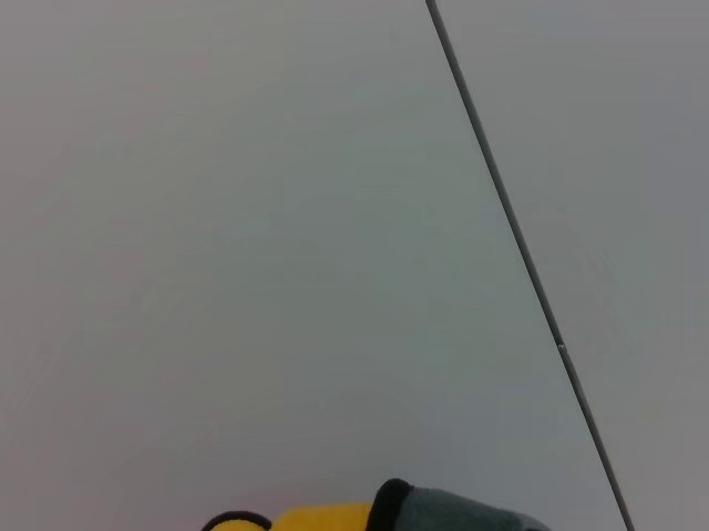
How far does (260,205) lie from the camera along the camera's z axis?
0.339 meters

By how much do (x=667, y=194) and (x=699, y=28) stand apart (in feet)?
0.282

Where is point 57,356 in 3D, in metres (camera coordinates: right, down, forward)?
(-0.142, 0.043, 0.335)

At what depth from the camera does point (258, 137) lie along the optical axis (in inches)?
13.26

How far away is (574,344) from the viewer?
1.203 ft

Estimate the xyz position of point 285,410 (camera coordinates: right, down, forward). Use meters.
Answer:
(-0.032, 0.074, 0.349)

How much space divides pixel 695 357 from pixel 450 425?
14.3 centimetres

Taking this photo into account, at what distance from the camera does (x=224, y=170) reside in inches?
13.25

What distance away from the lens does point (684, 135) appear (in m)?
0.358

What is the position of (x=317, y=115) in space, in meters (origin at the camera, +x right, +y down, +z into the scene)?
(-0.015, -0.077, 0.339)

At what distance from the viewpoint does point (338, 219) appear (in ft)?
1.129

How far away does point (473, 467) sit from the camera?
365 millimetres

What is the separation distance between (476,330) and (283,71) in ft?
0.546

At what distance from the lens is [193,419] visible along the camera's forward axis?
1.127ft

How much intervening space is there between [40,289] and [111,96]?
3.93 inches

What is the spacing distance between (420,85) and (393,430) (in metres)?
0.180

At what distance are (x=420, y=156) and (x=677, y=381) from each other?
0.191m

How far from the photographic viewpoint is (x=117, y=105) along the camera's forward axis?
329 millimetres
